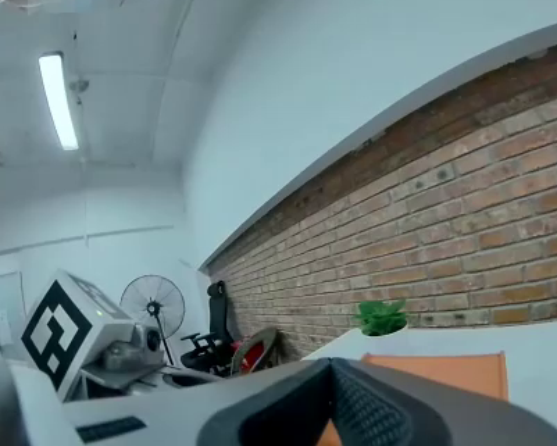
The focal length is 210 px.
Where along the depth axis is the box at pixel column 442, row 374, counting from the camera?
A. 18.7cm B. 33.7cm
A.
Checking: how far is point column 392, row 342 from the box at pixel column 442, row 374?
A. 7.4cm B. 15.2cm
B.
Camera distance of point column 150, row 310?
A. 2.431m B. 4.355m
A.
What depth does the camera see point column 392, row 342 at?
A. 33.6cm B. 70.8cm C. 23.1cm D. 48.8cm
A.
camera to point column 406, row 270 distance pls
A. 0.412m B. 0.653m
B.
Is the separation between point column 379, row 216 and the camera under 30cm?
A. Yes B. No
B.
